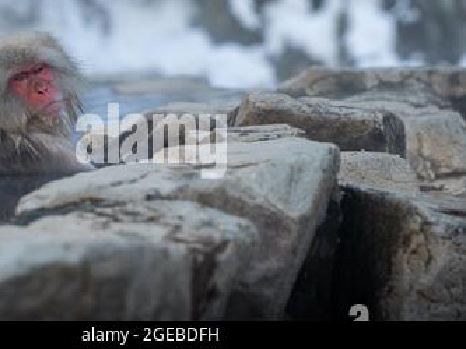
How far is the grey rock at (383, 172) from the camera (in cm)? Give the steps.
Endpoints: (339, 171), (418, 180)
True size: about 33.4 cm
Size in the image = sqrt((418 - 339)^2 + (180 - 171)^2) = 80 px
Focal length: about 1040 px
Depth = focal length * true size / size in the image = 1040 * 33.4 / 80 = 434.2 cm
